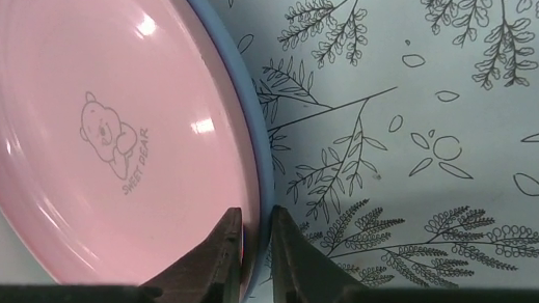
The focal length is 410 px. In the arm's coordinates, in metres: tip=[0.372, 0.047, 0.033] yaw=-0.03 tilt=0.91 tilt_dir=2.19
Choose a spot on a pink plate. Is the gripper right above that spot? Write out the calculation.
Pink plate: pixel (96, 104)
Spot straight below the gripper: (290, 204)
Offset right in the picture ≈ -0.078 m
Offset up in the picture ≈ 0.039 m
Picture right, in the arm's axes = (cos(yaw), sin(yaw)) = (cos(-0.03), sin(-0.03)) = (1.000, -0.030)
Picture up, in the arm's axes = (-sin(yaw), cos(yaw)) = (0.030, 1.000)
Move = offset right × picture right + offset up × picture up = -0.078 × (1.000, -0.030) + 0.039 × (0.030, 1.000) = (-0.077, 0.041) m
Target = tip + move = (0.372, 0.047) + (-0.077, 0.041) = (0.295, 0.088) m
Length of the move = √((-0.077)² + 0.041²) = 0.087 m
Lined up (within 0.02 m)? 0.087 ≥ 0.02, so no
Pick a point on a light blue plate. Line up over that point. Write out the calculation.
Light blue plate: pixel (217, 31)
Spot straight below the gripper: (290, 204)
Offset right in the picture ≈ -0.002 m
Offset up in the picture ≈ 0.063 m
Picture right, in the arm's axes = (cos(yaw), sin(yaw)) = (cos(-0.03), sin(-0.03)) = (1.000, -0.030)
Picture up, in the arm's axes = (-sin(yaw), cos(yaw)) = (0.030, 1.000)
Move = offset right × picture right + offset up × picture up = -0.002 × (1.000, -0.030) + 0.063 × (0.030, 1.000) = (0.000, 0.063) m
Target = tip + move = (0.372, 0.047) + (0.000, 0.063) = (0.372, 0.110) m
Length of the move = √(0.000² + 0.063²) = 0.063 m
Lined up before moving (within 0.02 m)? 0.063 ≥ 0.02, so no
